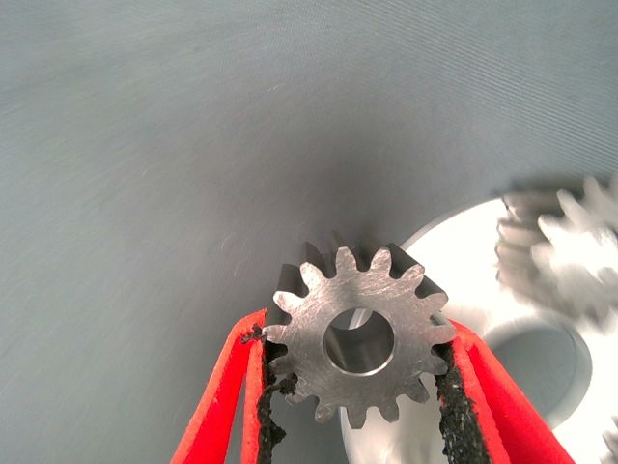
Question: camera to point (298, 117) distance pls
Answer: The depth is 5.1 inches.

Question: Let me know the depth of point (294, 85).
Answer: It's 5.0 inches away.

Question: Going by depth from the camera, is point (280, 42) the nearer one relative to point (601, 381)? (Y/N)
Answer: Y

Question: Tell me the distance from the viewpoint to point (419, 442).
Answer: It's about 5.7 inches away.

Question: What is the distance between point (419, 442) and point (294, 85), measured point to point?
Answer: It comes to 5.5 inches.

